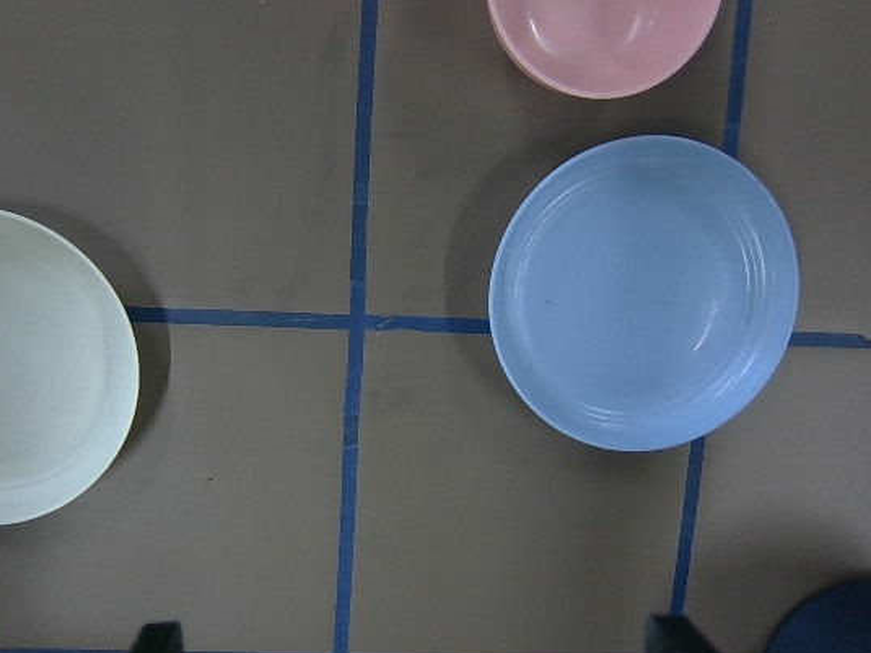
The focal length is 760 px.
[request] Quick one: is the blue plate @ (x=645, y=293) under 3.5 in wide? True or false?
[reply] False.
